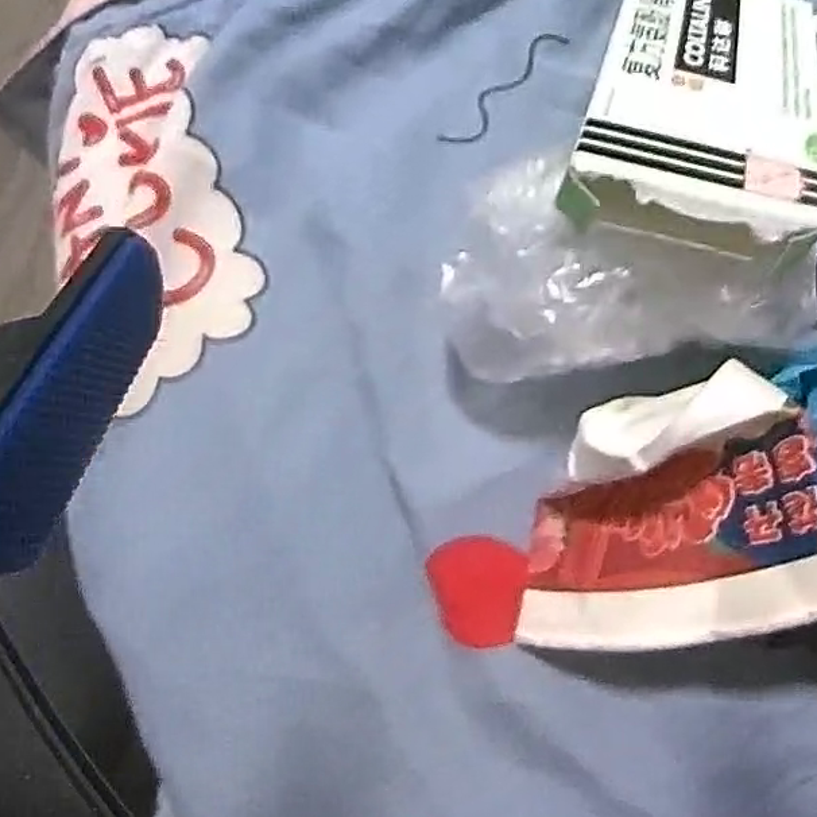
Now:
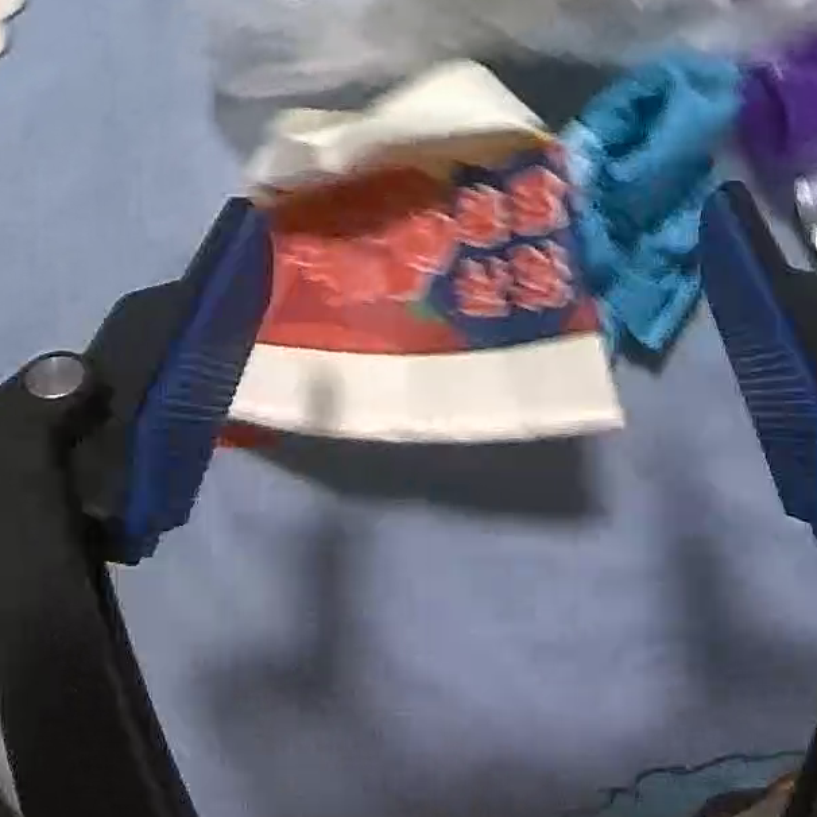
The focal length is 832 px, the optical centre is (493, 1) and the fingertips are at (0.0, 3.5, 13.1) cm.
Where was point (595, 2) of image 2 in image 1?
[773, 307]
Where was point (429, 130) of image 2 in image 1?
[714, 424]
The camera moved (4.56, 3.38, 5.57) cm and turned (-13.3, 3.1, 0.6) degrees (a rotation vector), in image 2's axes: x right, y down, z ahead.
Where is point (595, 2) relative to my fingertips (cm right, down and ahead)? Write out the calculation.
Match in image 1: (773, 307)
Lens distortion: too large to triangulate
Depth by eye ≈ 17.2 cm
Right of the camera = (x - centre x) * depth / focal length = (595 - 493) * 17.2 / 832 = 2.1 cm
Down from the camera = (y - centre y) * depth / focal length = (2 - 1) * 17.2 / 832 = 0.0 cm
Offset = (right, down, depth) - fingertips = (2.1, 0.0, 17.2) - (0.0, 3.5, 13.1) = (2.1, -3.5, 4.1) cm
Between the fingers? no
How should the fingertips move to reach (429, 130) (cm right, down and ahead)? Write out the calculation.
Match in image 1: (714, 424)
Lens distortion: too large to triangulate
Depth by eye ≈ 16.0 cm
Right of the camera = (x - centre x) * depth / focal length = (429 - 493) * 16.0 / 832 = -1.2 cm
Down from the camera = (y - centre y) * depth / focal length = (130 - 1) * 16.0 / 832 = 2.5 cm
Offset = (right, down, depth) - fingertips = (-1.2, 2.5, 16.0) - (0.0, 3.5, 13.1) = (-1.2, -1.0, 2.9) cm
Between the fingers? no
